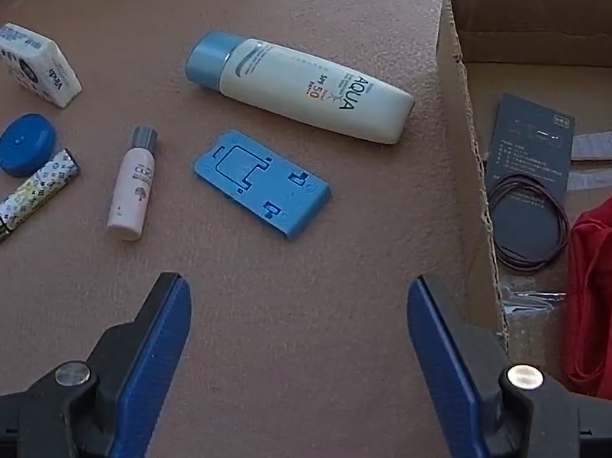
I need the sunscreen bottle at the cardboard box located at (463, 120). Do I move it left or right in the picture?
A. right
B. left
A

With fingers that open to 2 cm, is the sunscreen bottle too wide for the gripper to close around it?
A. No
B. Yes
B

